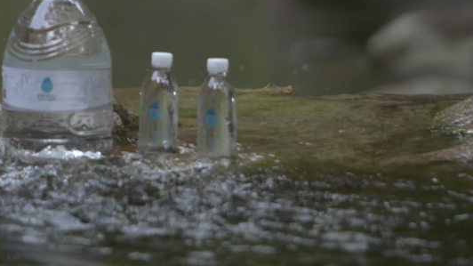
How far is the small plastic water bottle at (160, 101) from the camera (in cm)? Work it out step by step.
Endpoints: (162, 52), (157, 151)
Actual size ≈ 16.0 cm
Size in pixels = √((162 - 157)² + (151 - 52)²) = 99 px
Focal length ≈ 3290 px
Distance = focal length × actual size / size in pixels = 3290 × 16.0 / 99 = 531.7 cm
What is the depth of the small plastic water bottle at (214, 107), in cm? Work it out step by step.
Endpoints: (218, 58), (215, 157)
Actual size ≈ 15.9 cm
Size in pixels = √((218 - 215)² + (157 - 58)²) = 99 px
Distance = focal length × actual size / size in pixels = 3290 × 15.9 / 99 = 528.4 cm
